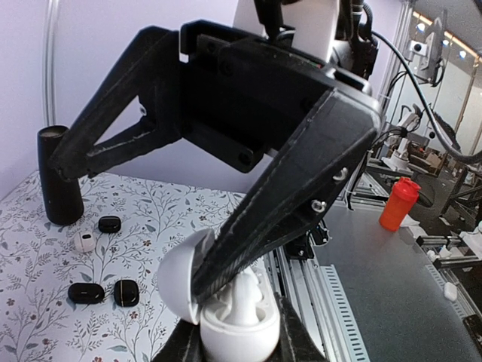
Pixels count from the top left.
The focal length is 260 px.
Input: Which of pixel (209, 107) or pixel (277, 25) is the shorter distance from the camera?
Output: Pixel (277, 25)
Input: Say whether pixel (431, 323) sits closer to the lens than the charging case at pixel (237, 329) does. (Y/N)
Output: N
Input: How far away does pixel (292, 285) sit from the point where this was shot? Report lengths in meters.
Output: 0.488 m
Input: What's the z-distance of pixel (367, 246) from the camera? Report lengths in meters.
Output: 0.636 m
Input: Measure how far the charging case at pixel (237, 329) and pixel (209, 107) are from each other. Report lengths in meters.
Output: 0.106 m
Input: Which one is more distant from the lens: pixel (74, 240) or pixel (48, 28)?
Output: Pixel (48, 28)
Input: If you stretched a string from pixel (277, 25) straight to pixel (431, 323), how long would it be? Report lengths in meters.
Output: 0.655 m
